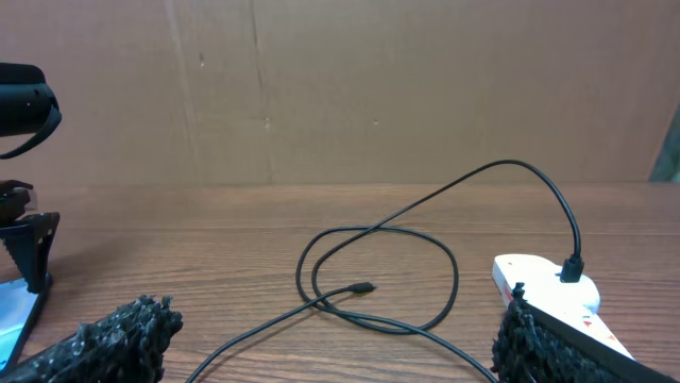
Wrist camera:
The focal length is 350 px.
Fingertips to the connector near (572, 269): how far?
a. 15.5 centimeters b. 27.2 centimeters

b. 27.2 centimeters

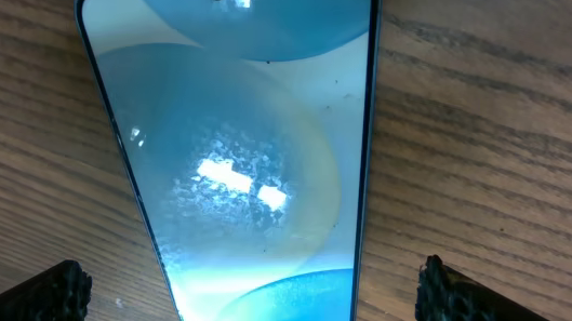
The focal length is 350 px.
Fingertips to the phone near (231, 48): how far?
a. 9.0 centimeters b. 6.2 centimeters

b. 6.2 centimeters

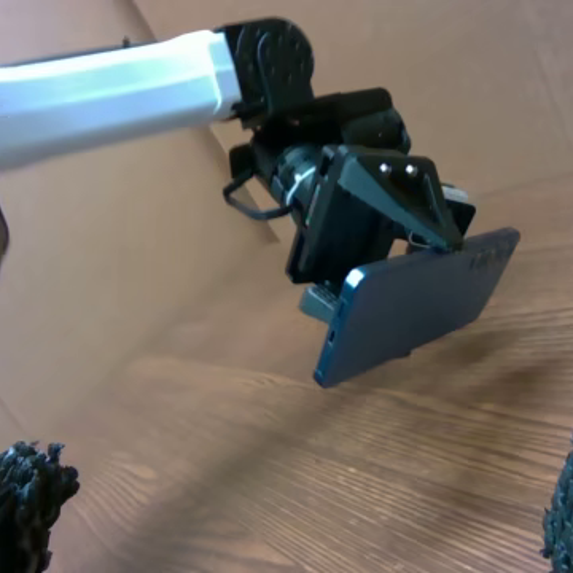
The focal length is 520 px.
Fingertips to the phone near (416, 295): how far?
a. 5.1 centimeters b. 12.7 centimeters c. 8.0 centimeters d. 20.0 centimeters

d. 20.0 centimeters

